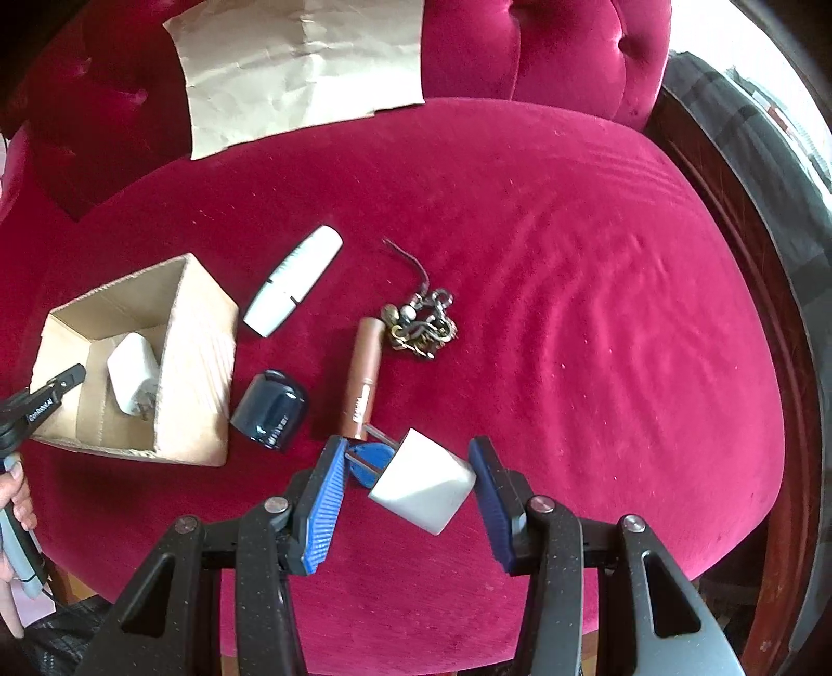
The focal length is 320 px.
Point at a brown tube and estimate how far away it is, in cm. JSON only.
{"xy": [359, 398], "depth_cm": 18.1}
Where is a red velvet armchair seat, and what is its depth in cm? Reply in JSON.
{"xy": [611, 358], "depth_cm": 20.3}
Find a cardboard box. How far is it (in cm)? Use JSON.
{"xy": [174, 303], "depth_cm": 13.6}
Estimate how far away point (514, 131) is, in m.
0.277
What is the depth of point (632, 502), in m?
0.168
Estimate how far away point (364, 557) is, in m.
0.163
